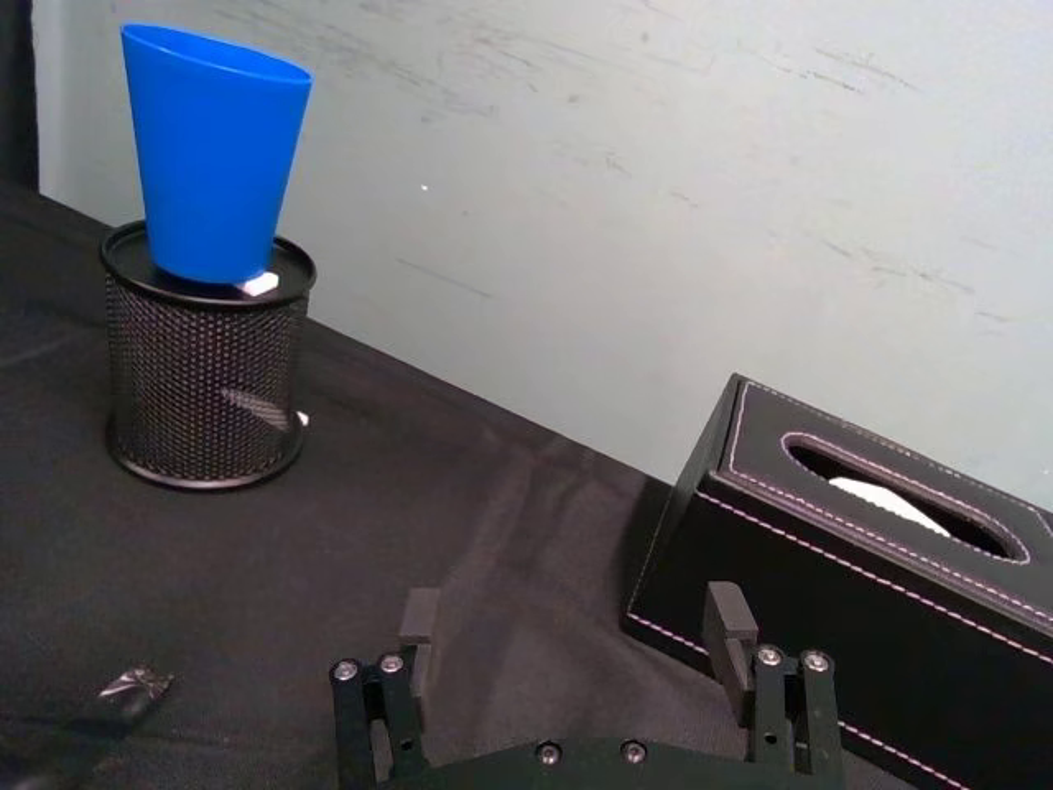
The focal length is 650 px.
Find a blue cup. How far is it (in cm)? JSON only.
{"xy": [219, 148], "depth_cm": 22.1}
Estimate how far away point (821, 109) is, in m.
0.575
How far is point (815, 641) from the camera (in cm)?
27.4
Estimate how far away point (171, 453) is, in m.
0.281
